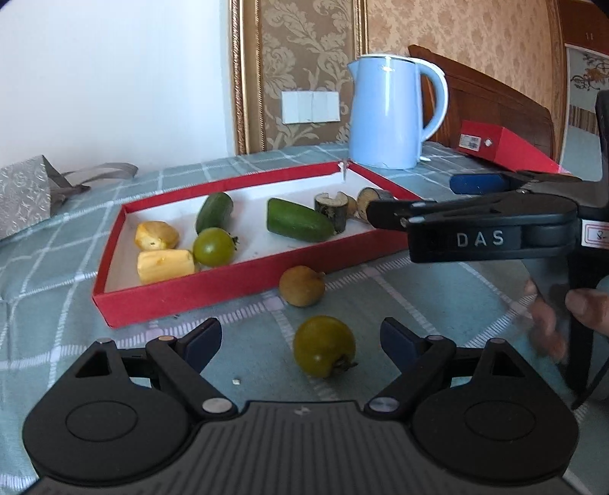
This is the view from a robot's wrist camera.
(1) Suppose a radar at the camera lens pinged once. Would the echo off the blue kettle arrive after the echo off the green tomato at pixel (214, 248)?
a) no
b) yes
Solution: b) yes
(2) Reading the objects left to right like words in a sentence, does the green round fruit at pixel (324, 342) come before or after the green tomato at pixel (214, 248)?
a) after
b) before
Solution: a) after
(3) In this photo, which way should my eyes move to go from the green tomato at pixel (214, 248) to the blue kettle, right or left?
a) right
b) left
Solution: a) right
(4) Scanning upward from the bottom edge of the image, which of the green tomato at pixel (214, 248) or the blue kettle do you hit last?
a) the blue kettle
b) the green tomato
Solution: a) the blue kettle
(5) If the blue kettle were picked up and set down right beside the green round fruit at pixel (324, 342), would it have moved mostly away from the camera or toward the camera?
a) away from the camera
b) toward the camera
Solution: b) toward the camera
